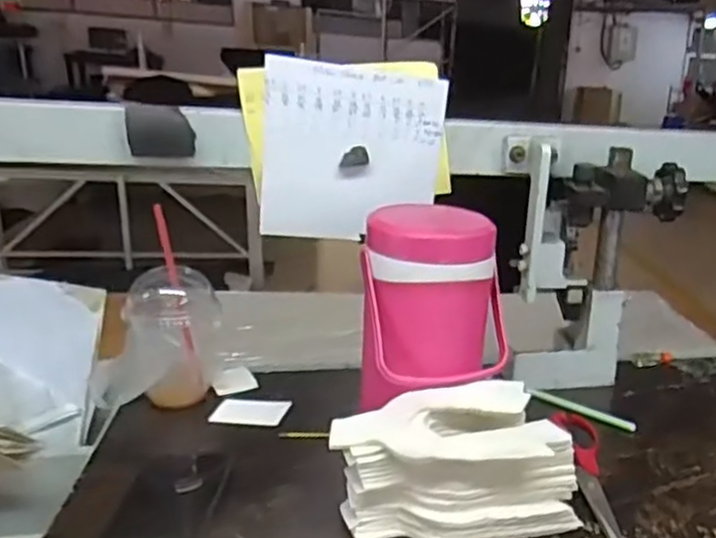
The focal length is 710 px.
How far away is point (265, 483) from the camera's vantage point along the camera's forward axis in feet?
2.17

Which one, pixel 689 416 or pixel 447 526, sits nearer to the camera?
pixel 447 526

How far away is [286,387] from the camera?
0.87 m

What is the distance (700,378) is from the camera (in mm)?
863

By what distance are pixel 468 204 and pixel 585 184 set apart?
142 mm

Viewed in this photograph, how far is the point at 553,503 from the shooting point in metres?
0.57

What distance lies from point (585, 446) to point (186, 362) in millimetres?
429

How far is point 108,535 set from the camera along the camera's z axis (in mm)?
606

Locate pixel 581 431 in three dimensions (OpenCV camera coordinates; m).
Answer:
(0.229, 0.167, 0.698)

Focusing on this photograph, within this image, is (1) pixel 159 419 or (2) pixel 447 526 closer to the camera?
(2) pixel 447 526

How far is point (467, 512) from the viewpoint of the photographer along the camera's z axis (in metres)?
0.57

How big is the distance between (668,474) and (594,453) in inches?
3.06

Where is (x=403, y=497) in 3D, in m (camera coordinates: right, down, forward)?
(0.039, 0.184, 0.573)

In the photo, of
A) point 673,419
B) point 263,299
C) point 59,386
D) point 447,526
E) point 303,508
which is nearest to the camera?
point 447,526

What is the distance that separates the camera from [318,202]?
833 mm

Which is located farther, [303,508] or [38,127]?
[38,127]

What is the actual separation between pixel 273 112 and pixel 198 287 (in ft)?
0.67

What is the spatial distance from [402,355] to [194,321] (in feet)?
0.92

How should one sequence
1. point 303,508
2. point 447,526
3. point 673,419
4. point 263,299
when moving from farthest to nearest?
point 263,299 > point 673,419 > point 303,508 > point 447,526

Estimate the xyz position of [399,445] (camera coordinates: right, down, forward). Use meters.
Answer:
(0.035, 0.138, 0.561)

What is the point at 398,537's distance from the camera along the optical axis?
1.905 ft

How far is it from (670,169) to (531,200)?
161 mm

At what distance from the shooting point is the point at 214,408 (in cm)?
81.9
